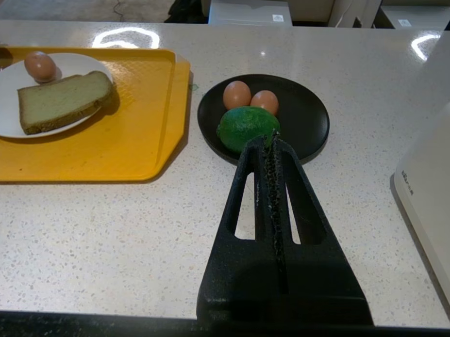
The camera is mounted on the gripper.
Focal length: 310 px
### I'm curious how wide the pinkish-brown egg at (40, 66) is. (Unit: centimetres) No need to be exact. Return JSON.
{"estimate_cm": 5}

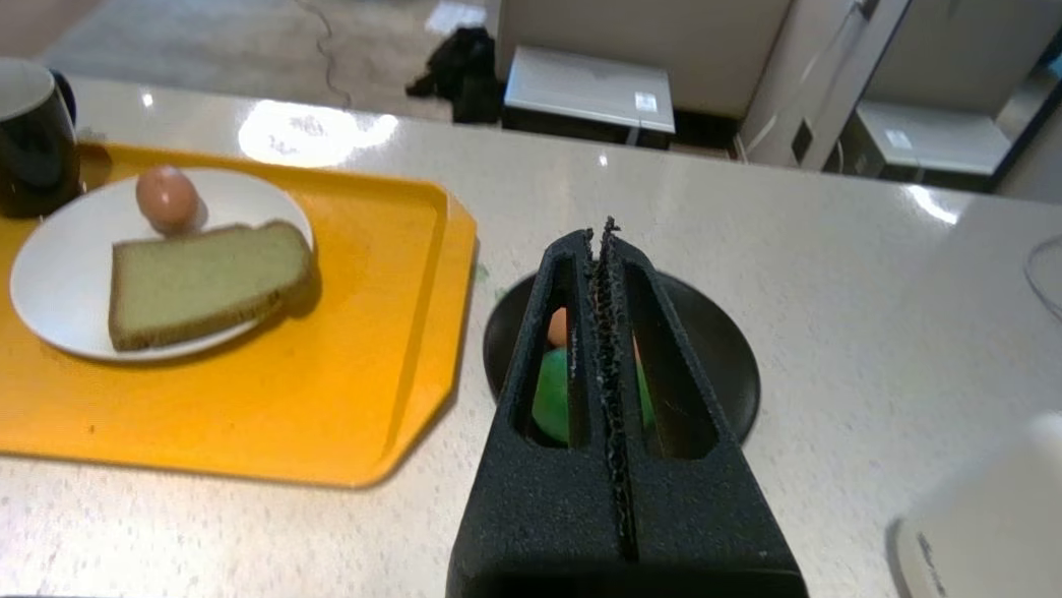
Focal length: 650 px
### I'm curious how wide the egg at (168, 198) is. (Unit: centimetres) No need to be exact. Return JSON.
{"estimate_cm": 4}

